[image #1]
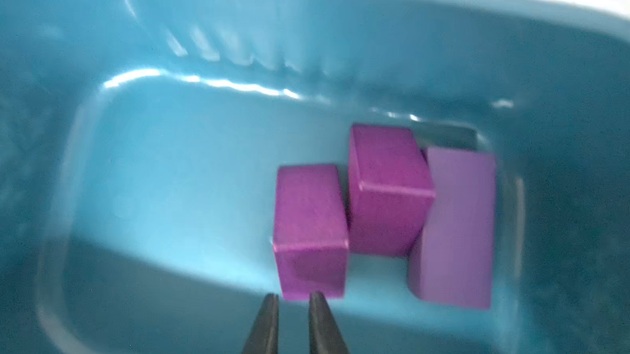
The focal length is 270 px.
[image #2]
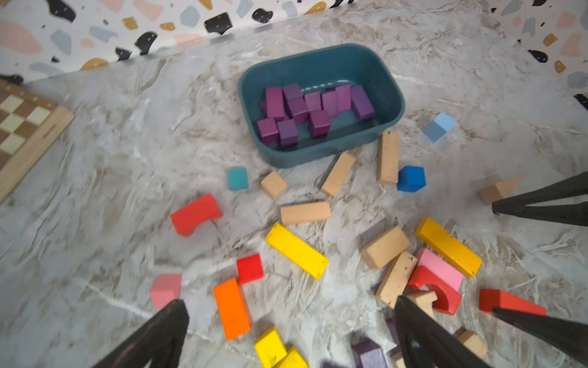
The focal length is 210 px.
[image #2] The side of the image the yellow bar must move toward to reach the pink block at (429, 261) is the right.
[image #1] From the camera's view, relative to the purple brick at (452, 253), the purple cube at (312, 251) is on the left.
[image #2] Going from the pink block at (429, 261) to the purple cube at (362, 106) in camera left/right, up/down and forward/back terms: 0.067 meters to the left, 0.235 meters up and 0.082 meters forward.
